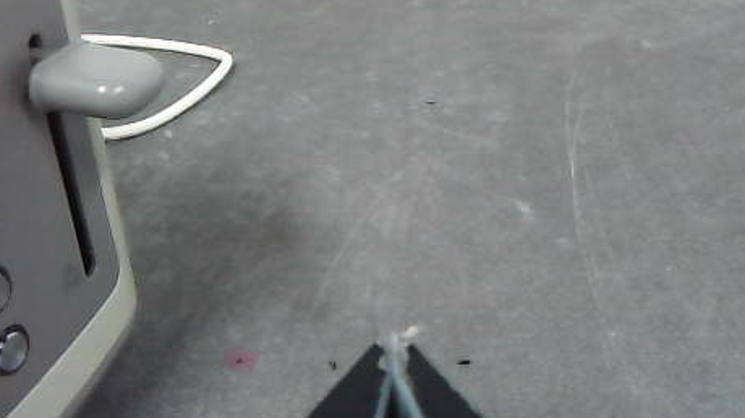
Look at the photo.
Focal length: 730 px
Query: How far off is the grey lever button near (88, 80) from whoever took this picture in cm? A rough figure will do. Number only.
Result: 19
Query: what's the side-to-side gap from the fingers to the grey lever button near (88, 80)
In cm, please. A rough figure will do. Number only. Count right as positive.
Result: -8
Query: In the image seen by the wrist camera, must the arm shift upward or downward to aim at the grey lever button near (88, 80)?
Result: up
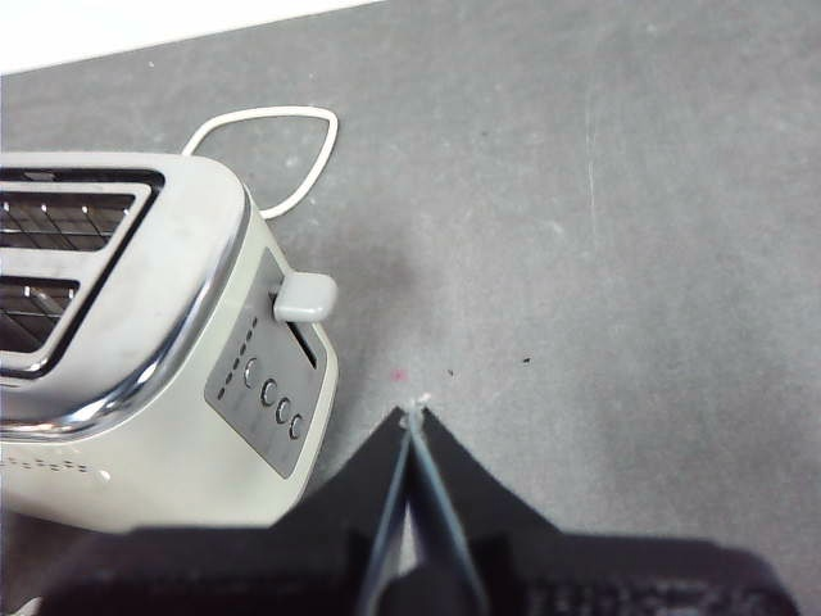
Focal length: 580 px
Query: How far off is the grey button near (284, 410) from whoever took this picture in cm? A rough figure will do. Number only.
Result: 30
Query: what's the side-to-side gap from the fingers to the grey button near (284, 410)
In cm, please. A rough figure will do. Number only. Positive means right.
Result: -7
